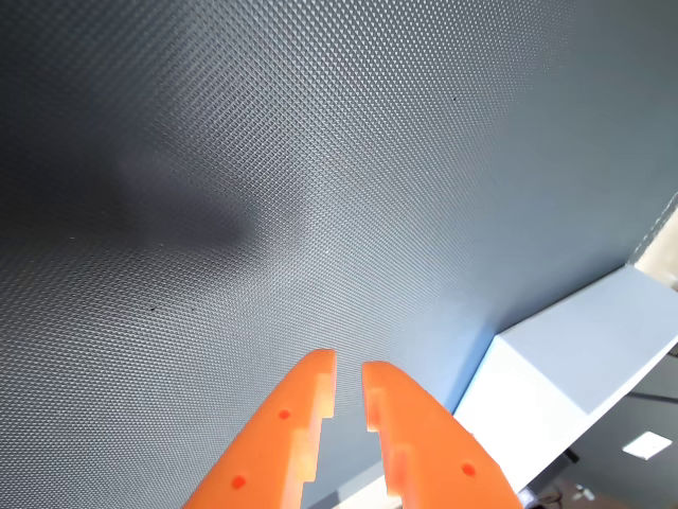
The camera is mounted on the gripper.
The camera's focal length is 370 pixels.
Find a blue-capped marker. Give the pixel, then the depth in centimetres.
No blue-capped marker in this image.
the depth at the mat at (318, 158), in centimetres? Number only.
14.5
